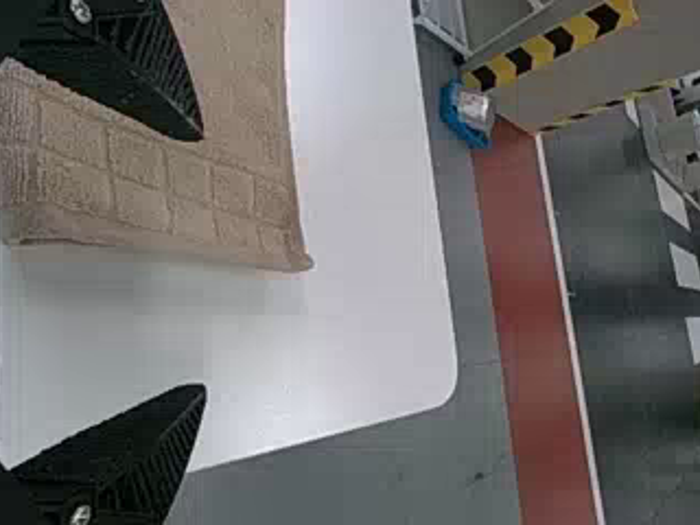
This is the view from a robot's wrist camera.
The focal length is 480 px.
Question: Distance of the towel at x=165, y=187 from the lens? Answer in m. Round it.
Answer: It's 0.3 m away.

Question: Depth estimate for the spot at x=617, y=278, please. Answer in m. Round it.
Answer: 3.6 m.

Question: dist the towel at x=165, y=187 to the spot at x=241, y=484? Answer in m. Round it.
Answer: Around 1.0 m, point to point.

